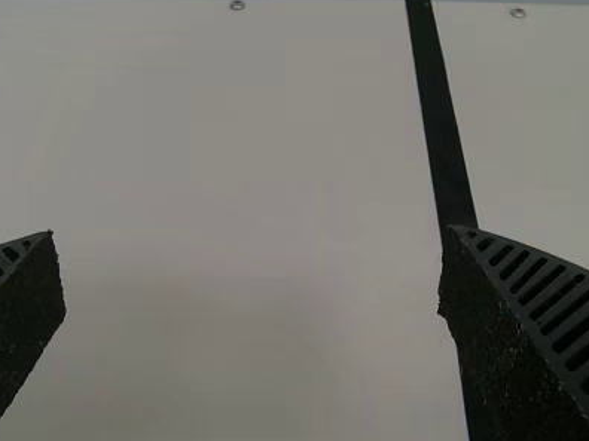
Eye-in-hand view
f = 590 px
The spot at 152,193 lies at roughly 0.386 metres from the camera.
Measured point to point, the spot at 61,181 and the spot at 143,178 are 0.055 metres apart.
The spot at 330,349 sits 0.311 metres from the camera.
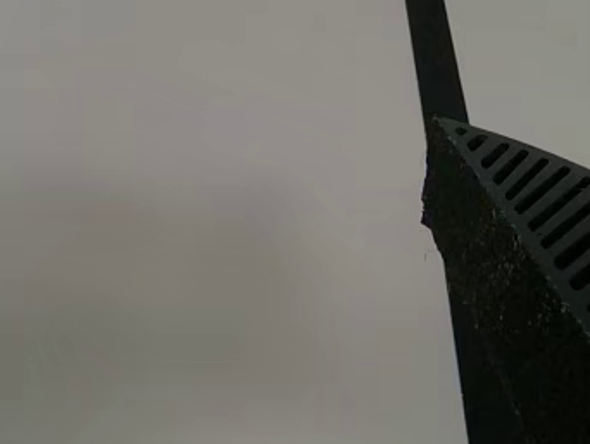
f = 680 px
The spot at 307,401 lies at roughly 0.285 metres from the camera.
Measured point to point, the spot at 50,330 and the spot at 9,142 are 0.113 metres apart.
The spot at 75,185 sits 0.335 metres from the camera.
